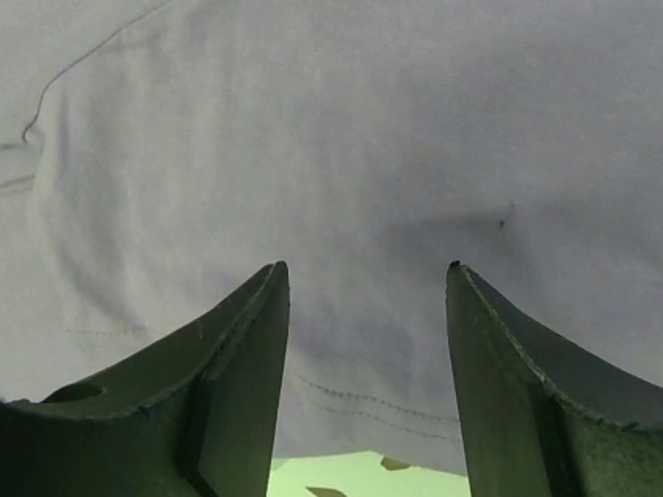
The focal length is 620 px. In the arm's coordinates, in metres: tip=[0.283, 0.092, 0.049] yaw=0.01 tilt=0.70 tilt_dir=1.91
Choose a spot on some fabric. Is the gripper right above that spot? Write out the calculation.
Fabric: at (544, 54)
Going straight down, the gripper lands at: (401, 237)
Error right in the image ≈ 0.039 m
Error up in the image ≈ 0.054 m
Image right, in the arm's axes = (cos(yaw), sin(yaw)) = (cos(0.01), sin(0.01)) = (1.000, 0.010)
Image up, in the arm's axes = (-sin(yaw), cos(yaw)) = (-0.010, 1.000)
Move = error right · image right + error up · image up = 0.039 · (1.000, 0.010) + 0.054 · (-0.010, 1.000) = (0.038, 0.054) m
New position = tip + move = (0.283, 0.092) + (0.038, 0.054) = (0.321, 0.146) m
Distance to move = √(0.038² + 0.054²) = 0.066 m
Lined up (within 0.02 m)? 0.066 ≥ 0.02, so no
